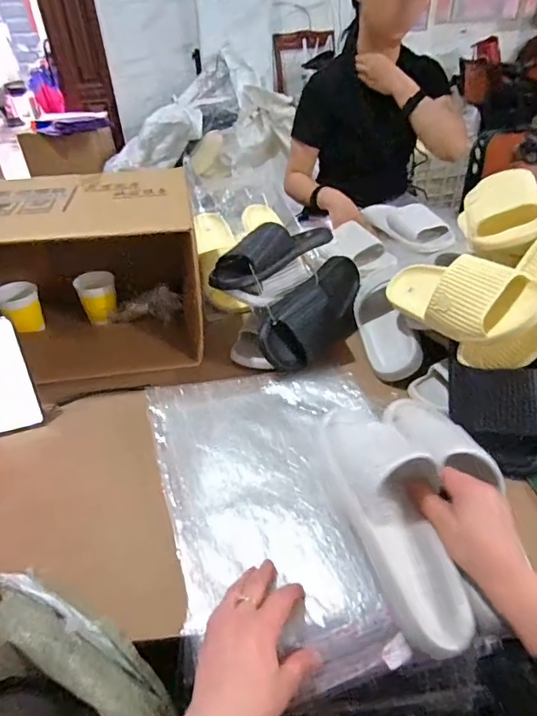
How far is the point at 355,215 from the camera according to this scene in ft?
3.922

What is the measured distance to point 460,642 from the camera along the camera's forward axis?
397 millimetres

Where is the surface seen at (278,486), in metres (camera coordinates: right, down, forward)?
(0.012, 0.163, 0.578)

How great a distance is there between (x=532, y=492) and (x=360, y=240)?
0.619 m

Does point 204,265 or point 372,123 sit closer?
point 204,265

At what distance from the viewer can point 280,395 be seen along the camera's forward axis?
2.292ft

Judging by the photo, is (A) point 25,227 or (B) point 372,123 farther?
(B) point 372,123

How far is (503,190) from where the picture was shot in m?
0.690

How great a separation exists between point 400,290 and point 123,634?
0.610 meters

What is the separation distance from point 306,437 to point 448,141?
3.240 feet

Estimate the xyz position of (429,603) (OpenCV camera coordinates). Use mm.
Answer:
(149, 227, 422)

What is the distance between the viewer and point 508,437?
23.31 inches

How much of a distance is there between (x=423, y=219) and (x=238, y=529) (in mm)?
851

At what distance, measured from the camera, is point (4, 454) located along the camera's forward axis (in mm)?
615

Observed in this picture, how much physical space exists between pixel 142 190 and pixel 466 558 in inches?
27.46

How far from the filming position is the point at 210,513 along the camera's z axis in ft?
1.780

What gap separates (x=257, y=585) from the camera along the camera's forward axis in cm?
45.0

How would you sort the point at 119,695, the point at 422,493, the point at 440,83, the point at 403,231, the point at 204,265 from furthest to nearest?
1. the point at 440,83
2. the point at 403,231
3. the point at 204,265
4. the point at 422,493
5. the point at 119,695

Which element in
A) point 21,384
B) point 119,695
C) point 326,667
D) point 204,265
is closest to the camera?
point 119,695

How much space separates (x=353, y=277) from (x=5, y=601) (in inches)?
27.73

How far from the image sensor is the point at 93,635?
42.6 centimetres

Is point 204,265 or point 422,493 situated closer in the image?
point 422,493

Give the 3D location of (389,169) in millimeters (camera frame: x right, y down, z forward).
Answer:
(379, -588, 1423)
